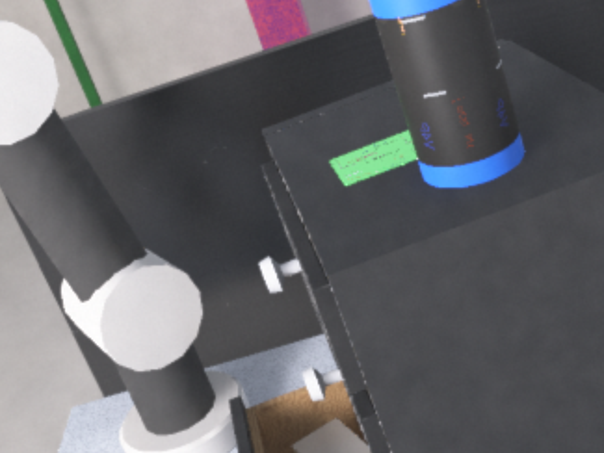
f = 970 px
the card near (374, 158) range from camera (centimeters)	70.4
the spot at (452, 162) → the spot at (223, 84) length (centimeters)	57.7
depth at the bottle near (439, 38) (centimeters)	57.5
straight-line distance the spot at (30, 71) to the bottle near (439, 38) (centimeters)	40.0
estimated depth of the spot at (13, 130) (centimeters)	82.6
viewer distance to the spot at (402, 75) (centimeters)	60.0
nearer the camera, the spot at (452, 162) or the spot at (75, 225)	spot at (452, 162)
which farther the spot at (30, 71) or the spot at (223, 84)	spot at (223, 84)
